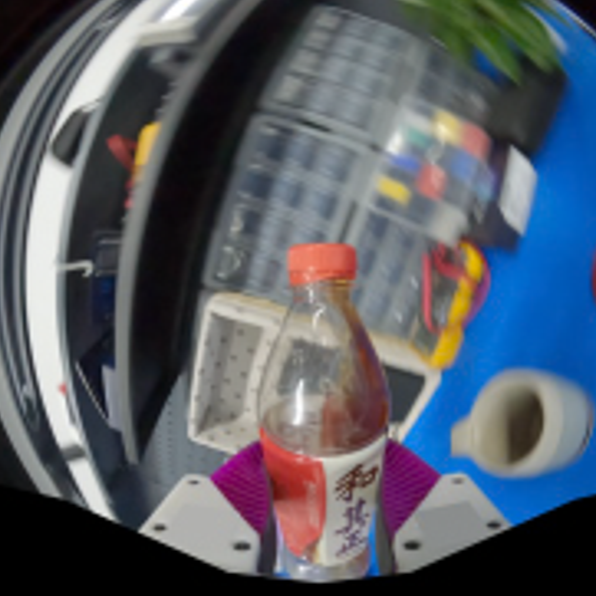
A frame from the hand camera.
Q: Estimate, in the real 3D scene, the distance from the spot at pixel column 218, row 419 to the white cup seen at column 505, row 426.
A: Approximately 44.1 centimeters
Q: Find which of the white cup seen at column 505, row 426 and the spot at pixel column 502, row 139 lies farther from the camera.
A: The spot at pixel column 502, row 139
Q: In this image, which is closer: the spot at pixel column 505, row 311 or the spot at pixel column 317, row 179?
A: The spot at pixel column 505, row 311
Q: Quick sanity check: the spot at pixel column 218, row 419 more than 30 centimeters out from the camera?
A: Yes
